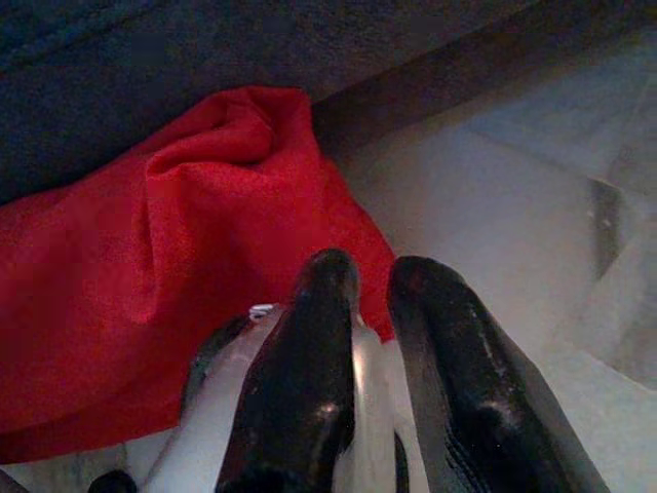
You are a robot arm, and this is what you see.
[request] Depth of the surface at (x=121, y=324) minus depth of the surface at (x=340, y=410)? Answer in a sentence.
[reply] The surface at (x=121, y=324) sits 0.147 m further back.
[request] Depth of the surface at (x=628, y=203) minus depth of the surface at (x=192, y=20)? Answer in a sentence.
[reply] The surface at (x=628, y=203) sits 0.263 m further back.
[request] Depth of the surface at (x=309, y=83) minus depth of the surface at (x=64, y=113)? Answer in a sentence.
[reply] The surface at (x=309, y=83) sits 0.039 m further back.
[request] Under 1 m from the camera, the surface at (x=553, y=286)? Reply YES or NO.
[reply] YES
